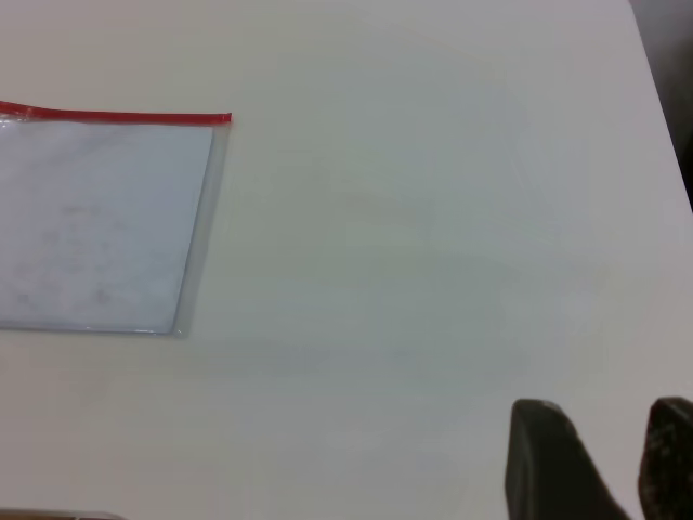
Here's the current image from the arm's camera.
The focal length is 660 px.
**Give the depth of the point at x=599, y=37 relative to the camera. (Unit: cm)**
Maybe 69 cm.

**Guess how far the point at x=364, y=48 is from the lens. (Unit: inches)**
Estimated at 27 in.

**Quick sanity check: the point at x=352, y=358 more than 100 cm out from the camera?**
no

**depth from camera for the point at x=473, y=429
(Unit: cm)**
Around 48 cm.

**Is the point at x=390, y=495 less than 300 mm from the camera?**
no

